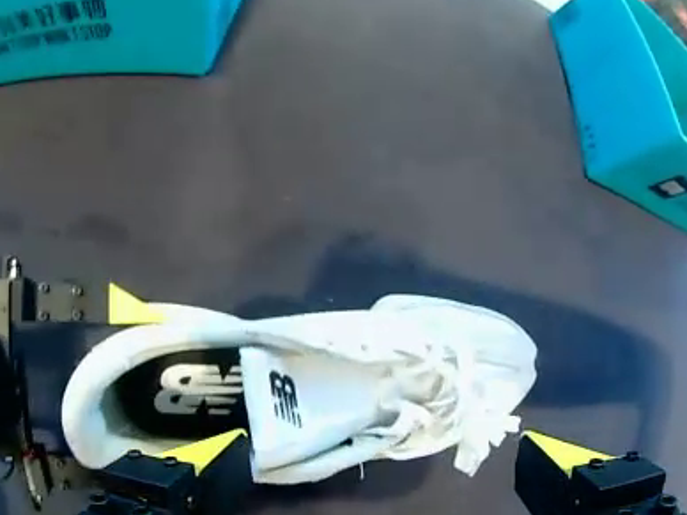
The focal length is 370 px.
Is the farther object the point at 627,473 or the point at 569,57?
the point at 569,57

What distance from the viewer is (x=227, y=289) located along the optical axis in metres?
0.243

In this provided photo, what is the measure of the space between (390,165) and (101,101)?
0.252 metres

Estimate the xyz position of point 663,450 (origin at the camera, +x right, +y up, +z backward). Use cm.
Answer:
(45.7, -26.6, -33.2)

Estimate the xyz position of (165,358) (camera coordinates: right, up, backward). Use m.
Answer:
(-0.098, -0.051, -0.181)

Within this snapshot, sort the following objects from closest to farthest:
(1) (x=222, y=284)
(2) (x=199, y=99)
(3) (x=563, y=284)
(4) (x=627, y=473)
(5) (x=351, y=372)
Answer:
(4) (x=627, y=473)
(5) (x=351, y=372)
(1) (x=222, y=284)
(2) (x=199, y=99)
(3) (x=563, y=284)

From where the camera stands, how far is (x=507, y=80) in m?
0.360

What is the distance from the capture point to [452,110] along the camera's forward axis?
326 millimetres

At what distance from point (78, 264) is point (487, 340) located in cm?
28.5

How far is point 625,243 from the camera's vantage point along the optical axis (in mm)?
367

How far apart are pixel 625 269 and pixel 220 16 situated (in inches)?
19.54

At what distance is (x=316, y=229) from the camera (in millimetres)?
268

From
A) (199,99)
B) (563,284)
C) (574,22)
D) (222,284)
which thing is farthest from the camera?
(574,22)

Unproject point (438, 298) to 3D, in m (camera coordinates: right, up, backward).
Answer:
(0.073, -0.031, -0.282)

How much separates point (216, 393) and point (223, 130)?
7.44 inches

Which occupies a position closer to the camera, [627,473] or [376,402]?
[627,473]

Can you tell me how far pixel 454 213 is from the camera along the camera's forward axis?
0.989 ft

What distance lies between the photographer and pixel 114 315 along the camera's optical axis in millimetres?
165

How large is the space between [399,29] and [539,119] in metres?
0.183

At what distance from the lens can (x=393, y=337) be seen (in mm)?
164

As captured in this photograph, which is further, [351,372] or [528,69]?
[528,69]

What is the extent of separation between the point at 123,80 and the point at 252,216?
0.177 m

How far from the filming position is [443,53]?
1.120 ft
